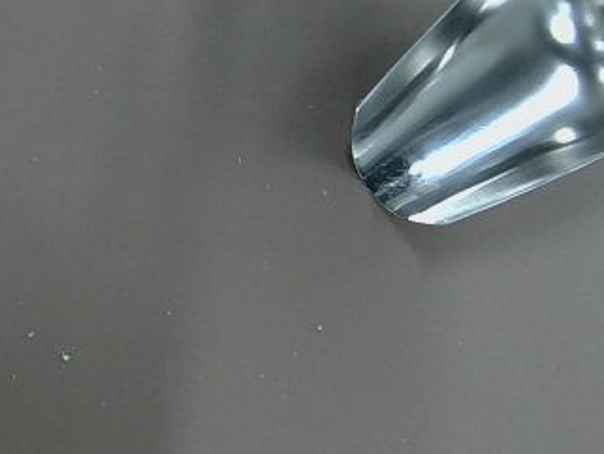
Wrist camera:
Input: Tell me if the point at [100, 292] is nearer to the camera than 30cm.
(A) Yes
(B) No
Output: B
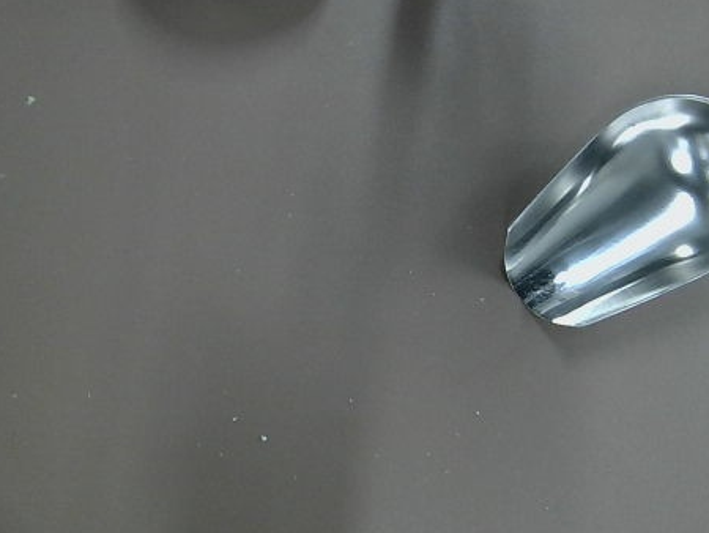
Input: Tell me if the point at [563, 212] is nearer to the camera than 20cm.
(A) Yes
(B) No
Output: B
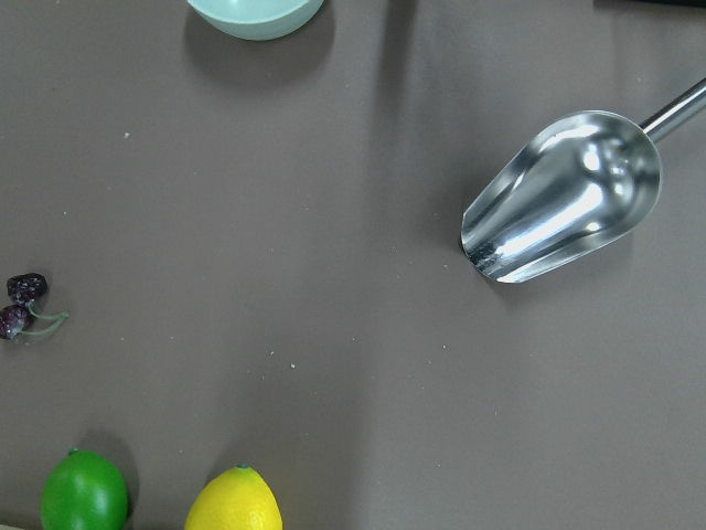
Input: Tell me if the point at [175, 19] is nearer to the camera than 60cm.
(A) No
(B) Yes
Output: B
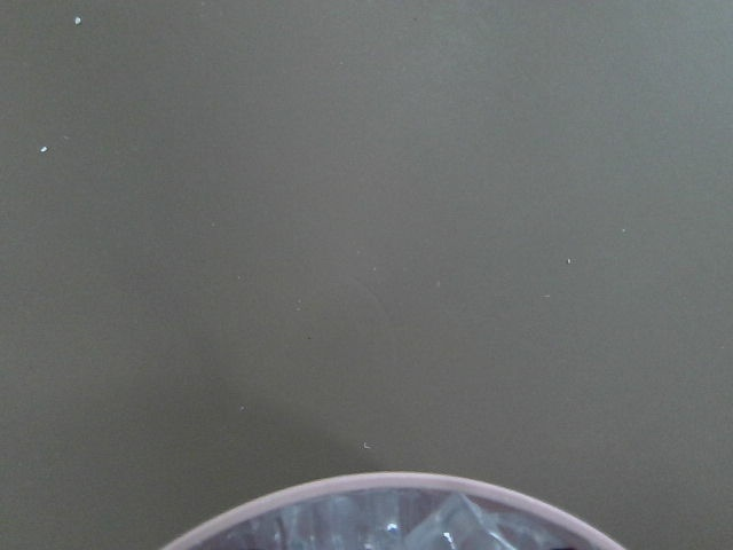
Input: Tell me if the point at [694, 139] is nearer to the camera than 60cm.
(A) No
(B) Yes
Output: B
